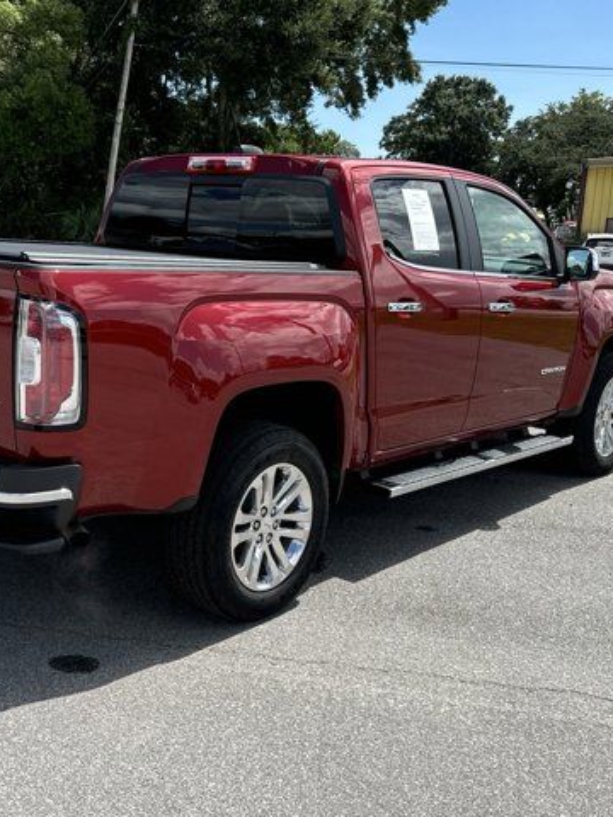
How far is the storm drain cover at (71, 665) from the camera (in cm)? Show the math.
Edges: (48, 664), (99, 664)
Real span ≈ 18.8 cm
Span in the image = 99 - 48 = 51 px
Focal length ≈ 1030 px
Distance from the camera = focal length × real span / span in the image = 1030 × 18.8 / 51 = 379.7 cm
